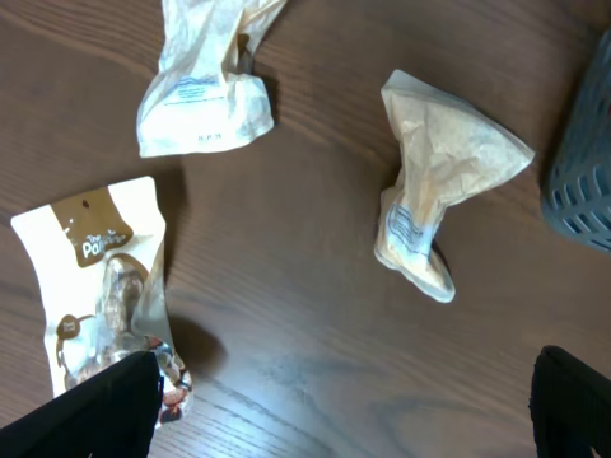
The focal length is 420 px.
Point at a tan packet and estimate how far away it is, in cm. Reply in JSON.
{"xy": [92, 235], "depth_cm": 38.0}
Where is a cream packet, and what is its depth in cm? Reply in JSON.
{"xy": [205, 110], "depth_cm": 36.3}
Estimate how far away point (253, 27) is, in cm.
39.1
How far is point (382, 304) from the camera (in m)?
0.388
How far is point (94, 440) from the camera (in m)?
0.072
